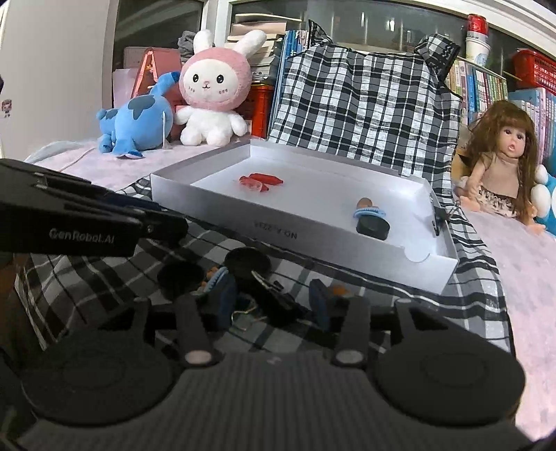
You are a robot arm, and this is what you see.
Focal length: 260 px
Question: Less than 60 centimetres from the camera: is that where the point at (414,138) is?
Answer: yes

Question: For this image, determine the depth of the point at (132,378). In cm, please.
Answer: Maybe 4 centimetres.

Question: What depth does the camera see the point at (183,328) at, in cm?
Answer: Looks like 7 centimetres.

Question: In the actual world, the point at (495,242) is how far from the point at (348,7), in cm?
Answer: approx 84 centimetres

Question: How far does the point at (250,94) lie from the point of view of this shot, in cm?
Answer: The point at (250,94) sits about 58 centimetres away.

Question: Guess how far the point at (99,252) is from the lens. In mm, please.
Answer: About 97 millimetres from the camera.

